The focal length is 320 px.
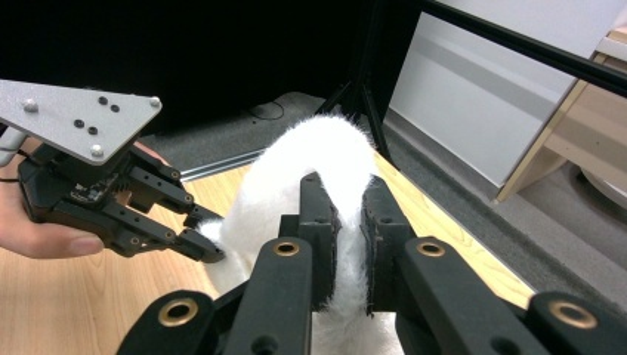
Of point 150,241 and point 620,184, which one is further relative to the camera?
point 620,184

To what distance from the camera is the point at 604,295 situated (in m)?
1.123

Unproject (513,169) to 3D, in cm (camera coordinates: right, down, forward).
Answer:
(83.7, -3.2, 133.0)

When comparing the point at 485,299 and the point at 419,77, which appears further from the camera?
the point at 419,77

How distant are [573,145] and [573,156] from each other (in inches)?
1.54

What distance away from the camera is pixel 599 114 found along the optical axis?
3.454 feet

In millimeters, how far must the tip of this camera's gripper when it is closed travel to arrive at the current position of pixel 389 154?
1554

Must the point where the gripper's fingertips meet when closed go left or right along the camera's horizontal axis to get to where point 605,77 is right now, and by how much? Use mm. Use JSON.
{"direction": "right", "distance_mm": 687}

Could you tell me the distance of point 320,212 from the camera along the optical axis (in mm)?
86

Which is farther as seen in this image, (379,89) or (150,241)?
(379,89)

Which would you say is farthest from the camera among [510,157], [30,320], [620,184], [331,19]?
[331,19]

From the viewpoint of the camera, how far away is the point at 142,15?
3.673ft

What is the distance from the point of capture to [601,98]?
1035 millimetres

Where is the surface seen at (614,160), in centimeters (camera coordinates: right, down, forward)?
(100.1, -5.5, 106.0)

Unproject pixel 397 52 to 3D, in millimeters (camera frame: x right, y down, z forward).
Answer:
(349, -518, 1331)

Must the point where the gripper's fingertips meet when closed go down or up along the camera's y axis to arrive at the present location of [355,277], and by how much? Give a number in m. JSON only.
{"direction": "down", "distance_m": 0.020}

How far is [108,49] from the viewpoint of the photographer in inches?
44.48

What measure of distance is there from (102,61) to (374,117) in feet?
3.596

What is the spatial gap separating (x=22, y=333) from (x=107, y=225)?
24.5cm

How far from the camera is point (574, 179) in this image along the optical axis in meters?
1.606

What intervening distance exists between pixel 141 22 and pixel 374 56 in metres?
0.930

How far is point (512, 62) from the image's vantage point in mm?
1198

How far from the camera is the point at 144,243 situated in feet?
0.702

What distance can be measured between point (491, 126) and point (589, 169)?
36.5 centimetres

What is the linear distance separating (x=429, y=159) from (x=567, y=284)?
2.465 ft

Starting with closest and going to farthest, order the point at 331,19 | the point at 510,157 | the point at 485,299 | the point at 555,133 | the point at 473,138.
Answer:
the point at 485,299
the point at 555,133
the point at 510,157
the point at 473,138
the point at 331,19

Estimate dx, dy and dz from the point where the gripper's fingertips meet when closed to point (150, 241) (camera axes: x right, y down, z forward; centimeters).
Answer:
(-11.9, 3.7, 10.3)
